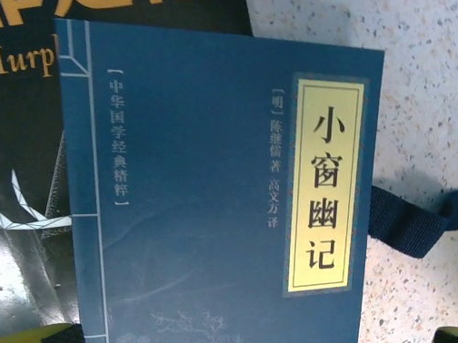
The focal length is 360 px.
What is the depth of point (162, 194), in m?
0.134
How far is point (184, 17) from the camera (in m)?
0.134
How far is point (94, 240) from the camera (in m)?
0.131
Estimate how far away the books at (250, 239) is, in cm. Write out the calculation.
Real span ≈ 12.5 cm
Edge pixels: (73, 224), (365, 250)
Apparent span = √((365 - 73)² + (250 - 224)²) = 293 px
Distance from the camera = focal length · real span / apparent span = 360 · 12.5 / 293 = 15.4 cm
